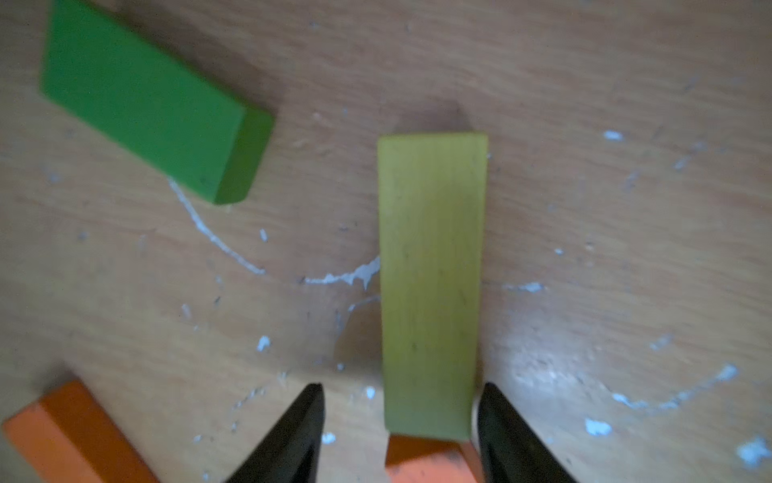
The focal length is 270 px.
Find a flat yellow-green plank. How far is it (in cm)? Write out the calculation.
Location: (432, 284)
Edge pixels: (380, 286), (480, 286)
Span in the image = 480 - 380 = 100 px
Physical span ≈ 2.7 cm
Depth = focal length × physical span / span in the image = 270 × 2.7 / 100 = 7.3 cm
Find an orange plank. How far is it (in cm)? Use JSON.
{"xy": [426, 460], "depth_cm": 9.2}
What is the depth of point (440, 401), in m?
0.086
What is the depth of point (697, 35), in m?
0.067
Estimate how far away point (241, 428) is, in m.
0.114
